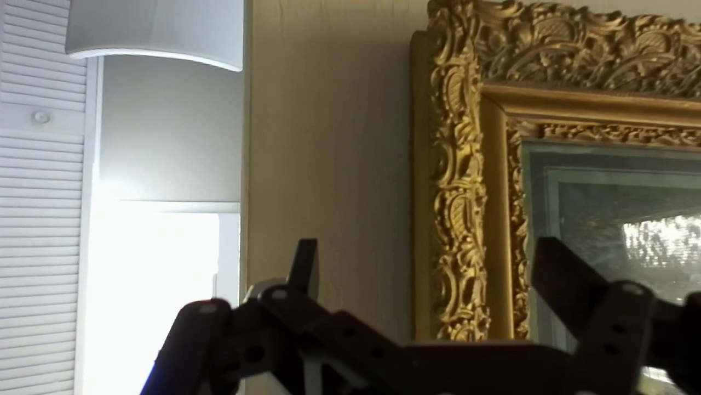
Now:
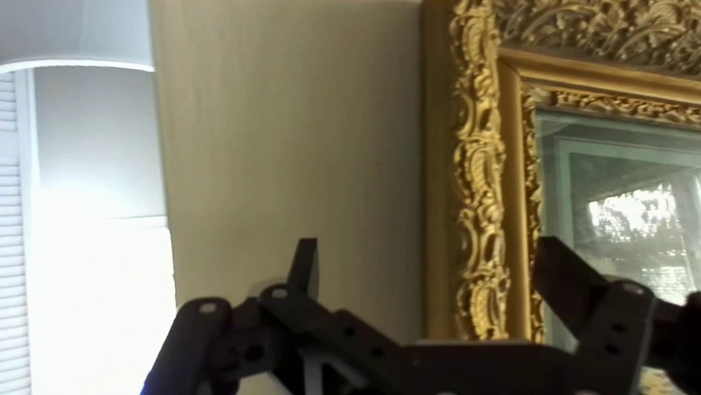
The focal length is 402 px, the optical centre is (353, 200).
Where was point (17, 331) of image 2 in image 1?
[68, 296]
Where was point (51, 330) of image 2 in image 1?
[97, 299]
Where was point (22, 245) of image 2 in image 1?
[80, 218]
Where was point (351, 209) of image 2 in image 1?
[400, 210]
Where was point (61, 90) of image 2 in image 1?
[126, 77]
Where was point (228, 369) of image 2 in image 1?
on the gripper
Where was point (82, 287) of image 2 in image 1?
[128, 262]
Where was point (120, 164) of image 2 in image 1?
[172, 151]
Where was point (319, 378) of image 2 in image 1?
on the gripper
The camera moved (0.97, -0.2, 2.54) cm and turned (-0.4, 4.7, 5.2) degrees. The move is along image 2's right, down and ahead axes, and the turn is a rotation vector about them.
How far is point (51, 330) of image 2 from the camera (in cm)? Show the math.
Match in image 1: (97, 299)
Lens distortion: small
With the camera's turn undone = (97, 299) rotated by (0.4, -4.7, -5.2) degrees = (59, 327)
Shift in x = 59 - 51 = 8 px, too small to triangulate
Depth by eye ≈ 140.2 cm
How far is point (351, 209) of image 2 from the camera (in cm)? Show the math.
Match in image 1: (400, 210)
Lens distortion: small
With the camera's turn undone = (400, 210) rotated by (0.4, -4.7, -5.2) degrees = (367, 204)
Shift in x = 367 - 351 = 16 px
Pixels from centre = 367 - 353 = 14 px
Depth = (focal length · move right - pixels from centre · move ahead) / shift = (402 · 0.97 - 14 · 2.54) / 16 = (389.94 - 35.56) / 16 = 354.38 / 16 = 22.1 cm
